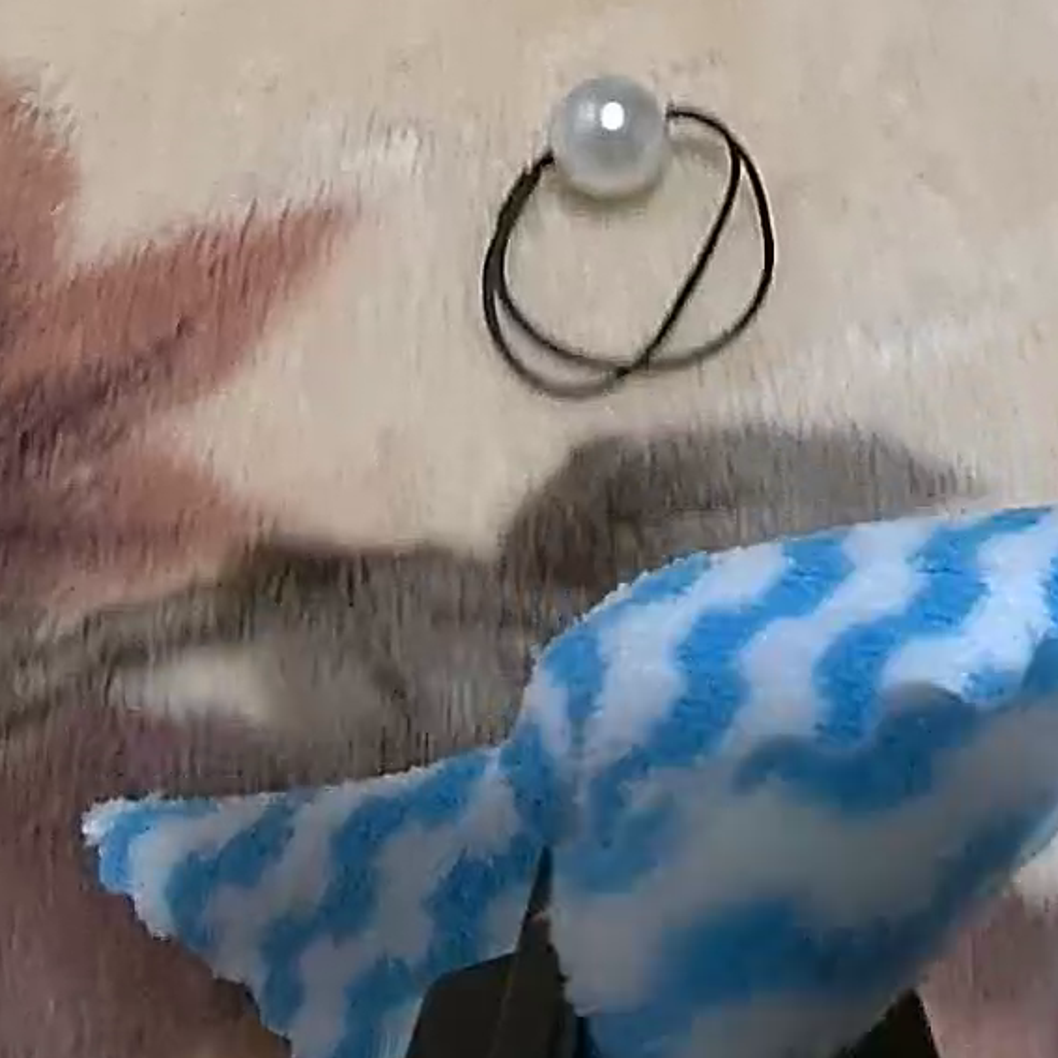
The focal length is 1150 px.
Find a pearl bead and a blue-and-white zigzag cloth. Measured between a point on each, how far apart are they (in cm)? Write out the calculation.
Pearl bead: at (614, 131), depth ≈ 20.4 cm
Blue-and-white zigzag cloth: at (780, 763), depth ≈ 7.8 cm
Gap across the image ≈ 10.0 cm
Depth gap = 20.4 - 7.8 = 12.6 cm
Distance = √(gap across the image² + depth gap²) = √(10.0² + 12.6²) = 16.1 cm
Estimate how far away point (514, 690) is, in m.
0.191
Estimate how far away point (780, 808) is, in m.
0.077
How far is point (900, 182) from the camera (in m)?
0.226
